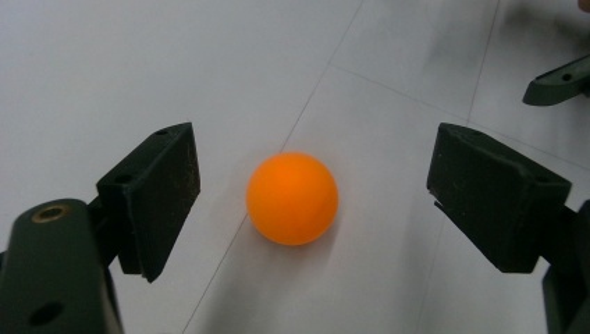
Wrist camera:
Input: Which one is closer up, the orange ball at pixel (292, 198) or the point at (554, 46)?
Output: The orange ball at pixel (292, 198)
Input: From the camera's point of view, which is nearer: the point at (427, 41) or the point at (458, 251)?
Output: The point at (458, 251)
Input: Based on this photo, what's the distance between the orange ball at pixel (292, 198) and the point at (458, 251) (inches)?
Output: 3.7 in
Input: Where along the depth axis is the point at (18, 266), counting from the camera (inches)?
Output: 2.1 in
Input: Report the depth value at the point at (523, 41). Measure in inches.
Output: 8.4 in
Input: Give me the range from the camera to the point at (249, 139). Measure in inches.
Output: 6.5 in
